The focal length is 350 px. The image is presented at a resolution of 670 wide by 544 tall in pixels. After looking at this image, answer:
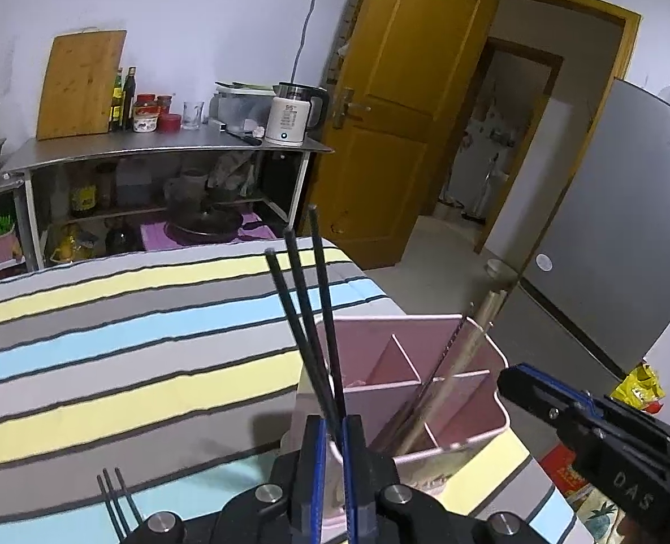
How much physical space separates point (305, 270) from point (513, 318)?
841mm

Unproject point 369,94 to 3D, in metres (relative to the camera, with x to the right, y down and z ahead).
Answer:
(0.145, -0.788, 1.378)

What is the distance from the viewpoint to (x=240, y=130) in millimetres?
1274

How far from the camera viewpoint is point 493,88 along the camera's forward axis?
9.880ft

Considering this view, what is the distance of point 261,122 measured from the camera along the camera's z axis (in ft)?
4.243

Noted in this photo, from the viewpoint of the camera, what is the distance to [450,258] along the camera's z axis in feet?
8.724

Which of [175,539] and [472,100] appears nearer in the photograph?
[175,539]

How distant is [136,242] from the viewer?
1319 mm

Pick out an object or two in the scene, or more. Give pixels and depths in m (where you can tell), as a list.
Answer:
- pink utensil caddy [461,421]: 0.267 m
- wooden chopstick [461,358]
- striped tablecloth [59,381]: 0.257 m

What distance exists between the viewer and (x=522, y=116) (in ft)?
9.882

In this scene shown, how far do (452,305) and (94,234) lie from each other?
195.0cm

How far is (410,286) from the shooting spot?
2073 millimetres

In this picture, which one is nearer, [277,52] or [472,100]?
[277,52]

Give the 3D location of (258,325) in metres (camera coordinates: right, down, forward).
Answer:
(-0.092, 0.062, 0.407)

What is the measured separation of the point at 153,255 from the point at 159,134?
89.3cm

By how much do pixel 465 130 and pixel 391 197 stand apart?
1.969 meters

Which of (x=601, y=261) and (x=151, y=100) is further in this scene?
(x=151, y=100)

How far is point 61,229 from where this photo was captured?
109.4cm
